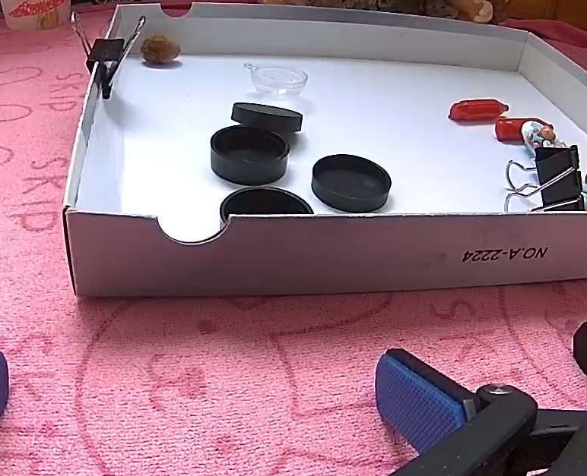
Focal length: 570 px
Question: Is pixel x=550, y=356 less than 9 cm out from the lens? Write 1 for yes and 0 for no.
Answer: 0

Question: Please compare pixel x=180, y=113 and pixel x=252, y=238 and say which is nearer to the camera.
Answer: pixel x=252, y=238

Question: In this picture, how far from the camera is pixel x=41, y=280, in centimeters? Just the number.
Answer: 18.0

Question: Find the real distance, not the image one, between pixel x=506, y=350 and pixel x=550, y=356. I need it in centimeters. Just the number.
Answer: 1.9

Question: Could you estimate how far pixel x=65, y=92 is from the camera, in centimeters? Just the number.
Answer: 29.9

Question: Pixel x=506, y=350 — depth, in centimeters? Just the number.
Answer: 18.3

Question: Say the depth of pixel x=459, y=219. I need it in centimeters. Just the number.
Answer: 18.0

